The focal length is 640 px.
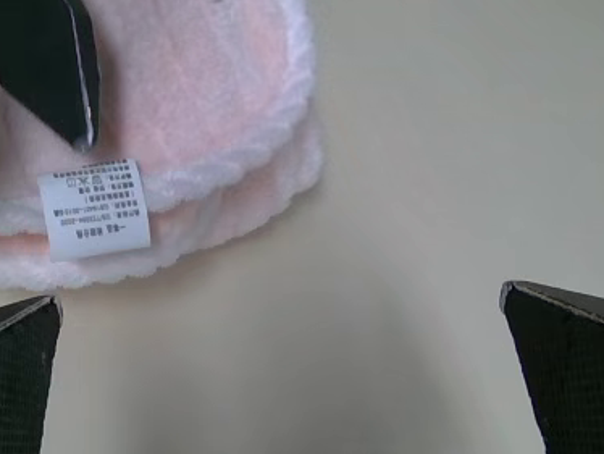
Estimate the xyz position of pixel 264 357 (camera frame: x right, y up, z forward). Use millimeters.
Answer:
(-12, -42, 203)

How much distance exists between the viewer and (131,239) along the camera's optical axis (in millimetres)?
169

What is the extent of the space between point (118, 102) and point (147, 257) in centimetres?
5.5

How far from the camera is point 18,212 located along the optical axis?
16.8 cm

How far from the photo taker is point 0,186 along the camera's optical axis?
0.180 m

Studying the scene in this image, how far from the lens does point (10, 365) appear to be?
0.076 meters

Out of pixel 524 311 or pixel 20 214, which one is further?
pixel 20 214

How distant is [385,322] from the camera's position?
234 mm

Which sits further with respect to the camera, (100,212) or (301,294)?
(301,294)

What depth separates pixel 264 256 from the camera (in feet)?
0.723

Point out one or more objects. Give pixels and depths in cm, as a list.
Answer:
- towel [142, 97]: 20.5 cm

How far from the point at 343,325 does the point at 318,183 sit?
0.057 m

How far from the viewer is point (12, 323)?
79mm

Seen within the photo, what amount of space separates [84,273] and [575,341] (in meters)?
0.132

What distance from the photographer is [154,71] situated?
208 millimetres

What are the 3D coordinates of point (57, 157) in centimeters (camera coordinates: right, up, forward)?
(-7.5, 2.1, 19.0)

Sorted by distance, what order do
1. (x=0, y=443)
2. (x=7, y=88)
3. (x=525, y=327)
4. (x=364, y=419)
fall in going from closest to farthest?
(x=0, y=443) < (x=525, y=327) < (x=7, y=88) < (x=364, y=419)

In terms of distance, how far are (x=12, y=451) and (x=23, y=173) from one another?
0.424 feet
